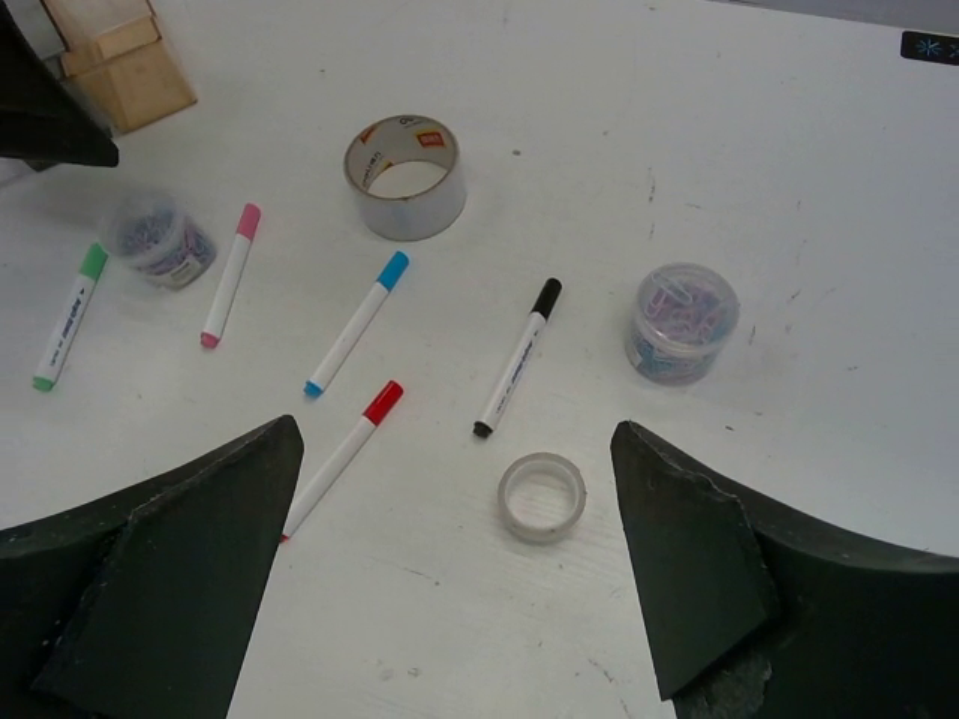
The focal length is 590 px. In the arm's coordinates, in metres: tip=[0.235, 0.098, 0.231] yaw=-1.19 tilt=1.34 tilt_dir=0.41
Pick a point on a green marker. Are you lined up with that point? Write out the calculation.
Green marker: pixel (62, 337)
Going straight down, the gripper lands at: (507, 559)
Error right in the picture ≈ -0.327 m
Error up in the picture ≈ 0.155 m
Picture right, in the arm's axes = (cos(yaw), sin(yaw)) = (cos(-1.19), sin(-1.19)) = (0.372, -0.928)
Picture up, in the arm's axes = (-sin(yaw), cos(yaw)) = (0.928, 0.372)
Move = error right · picture right + error up · picture up = -0.327 · (0.372, -0.928) + 0.155 · (0.928, 0.372) = (0.022, 0.361) m
New position = tip + move = (0.235, 0.098) + (0.022, 0.361) = (0.257, 0.459) m
Distance to move = √(0.022² + 0.361²) = 0.362 m
Lined up (within 0.02 m)? 0.362 ≥ 0.02, so no
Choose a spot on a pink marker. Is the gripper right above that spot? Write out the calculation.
Pink marker: pixel (215, 325)
Going straight down, the gripper lands at: (507, 559)
Error right in the picture ≈ -0.208 m
Error up in the picture ≈ 0.160 m
Picture right, in the arm's axes = (cos(yaw), sin(yaw)) = (cos(-1.19), sin(-1.19)) = (0.372, -0.928)
Picture up, in the arm's axes = (-sin(yaw), cos(yaw)) = (0.928, 0.372)
Move = error right · picture right + error up · picture up = -0.208 · (0.372, -0.928) + 0.160 · (0.928, 0.372) = (0.071, 0.253) m
New position = tip + move = (0.235, 0.098) + (0.071, 0.253) = (0.306, 0.351) m
Distance to move = √(0.071² + 0.253²) = 0.263 m
Lined up (within 0.02 m)? 0.263 ≥ 0.02, so no
